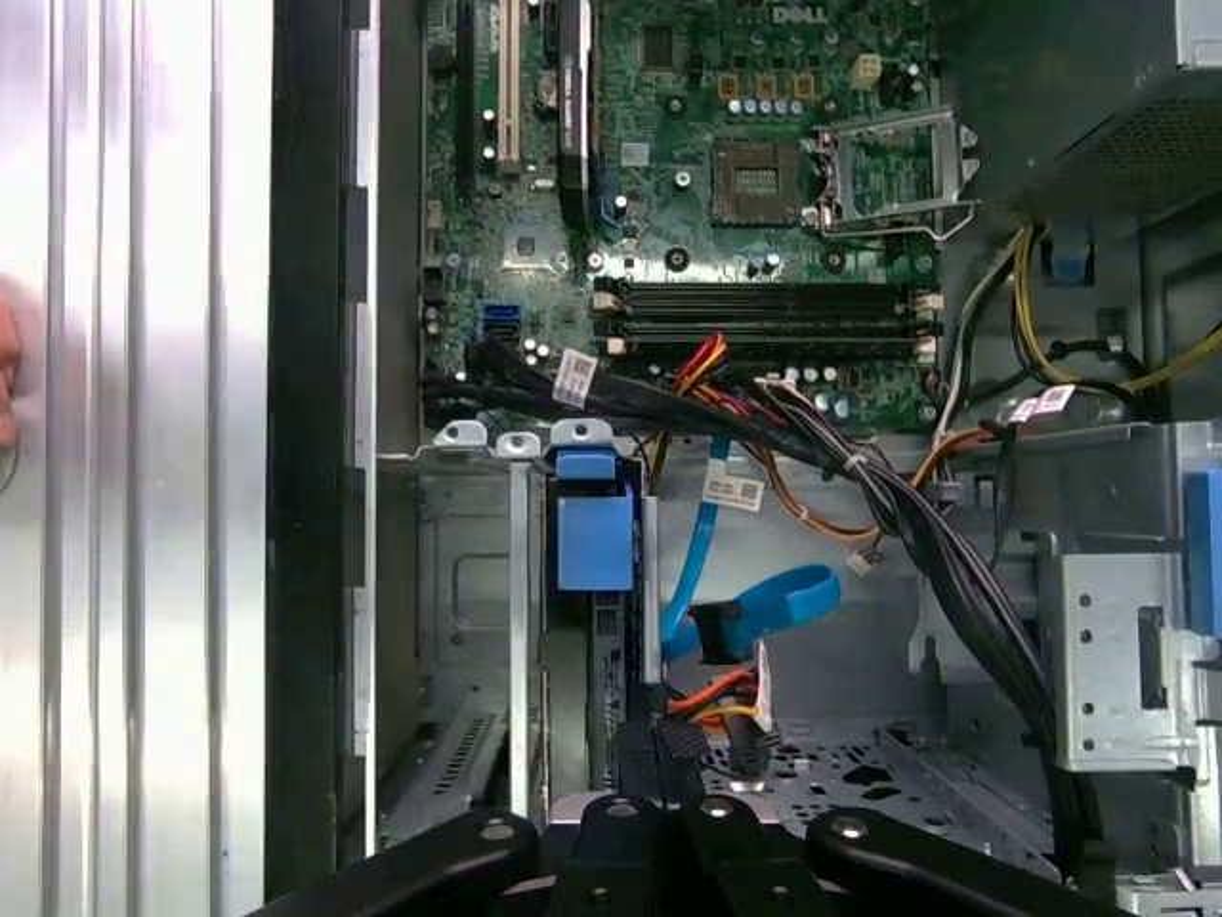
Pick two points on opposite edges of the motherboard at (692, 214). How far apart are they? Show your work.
Physical size ≈ 23.5 cm
Endpoints: (426, 214), (928, 214)
Apparent size = 928 − 426 = 502 px
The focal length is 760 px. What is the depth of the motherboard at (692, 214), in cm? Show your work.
Depth = focal length × physical size / apparent size = 760 × 23.5 / 502 = 35.6 cm
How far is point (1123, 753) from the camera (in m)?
0.21
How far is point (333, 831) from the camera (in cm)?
19.4
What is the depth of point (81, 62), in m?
0.38
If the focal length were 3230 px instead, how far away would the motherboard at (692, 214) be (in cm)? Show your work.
Depth = focal length × physical size / apparent size = 3230 × 23.5 / 502 = 151.2 cm
